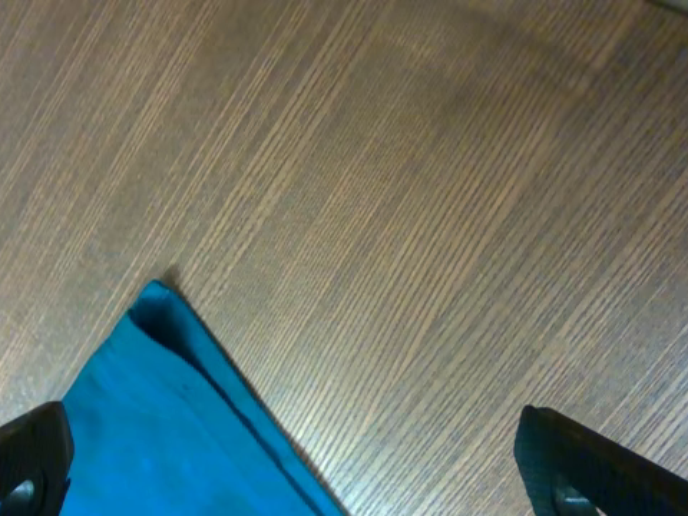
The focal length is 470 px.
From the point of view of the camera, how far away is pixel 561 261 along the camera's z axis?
0.22m

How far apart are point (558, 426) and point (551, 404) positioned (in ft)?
0.48

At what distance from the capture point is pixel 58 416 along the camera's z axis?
0.09 meters

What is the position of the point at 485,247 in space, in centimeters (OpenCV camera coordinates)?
(6.6, -0.5, 22.5)

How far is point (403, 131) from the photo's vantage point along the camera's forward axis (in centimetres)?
23.4

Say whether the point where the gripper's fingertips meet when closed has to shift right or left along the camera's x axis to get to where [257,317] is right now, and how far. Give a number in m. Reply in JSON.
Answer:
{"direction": "left", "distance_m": 0.038}

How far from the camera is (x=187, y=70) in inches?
10.20

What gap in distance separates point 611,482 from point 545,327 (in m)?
0.16

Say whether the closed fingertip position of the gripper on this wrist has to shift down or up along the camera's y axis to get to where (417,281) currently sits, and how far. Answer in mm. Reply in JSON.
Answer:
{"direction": "up", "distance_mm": 23}

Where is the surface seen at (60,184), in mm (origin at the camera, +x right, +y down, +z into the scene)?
(-176, -46, 274)

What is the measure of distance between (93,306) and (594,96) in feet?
0.94

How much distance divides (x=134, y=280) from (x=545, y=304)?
0.22m

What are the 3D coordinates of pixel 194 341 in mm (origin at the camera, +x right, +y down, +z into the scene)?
(-83, 46, 250)

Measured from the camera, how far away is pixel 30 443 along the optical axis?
0.249 ft

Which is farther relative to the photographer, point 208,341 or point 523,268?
point 208,341

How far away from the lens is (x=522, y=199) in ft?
0.73

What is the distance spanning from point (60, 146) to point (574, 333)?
303 millimetres

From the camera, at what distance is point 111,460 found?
0.26 meters

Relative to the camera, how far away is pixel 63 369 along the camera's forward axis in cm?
26.9

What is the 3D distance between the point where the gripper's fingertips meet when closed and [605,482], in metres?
0.05

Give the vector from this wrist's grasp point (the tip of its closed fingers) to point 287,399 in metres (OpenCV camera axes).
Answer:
(-0.021, 0.039, 0.146)

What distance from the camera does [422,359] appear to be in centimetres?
22.9

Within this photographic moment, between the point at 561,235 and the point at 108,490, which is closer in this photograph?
the point at 561,235

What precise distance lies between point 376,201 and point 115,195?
0.15 metres

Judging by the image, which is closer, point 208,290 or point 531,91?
point 531,91
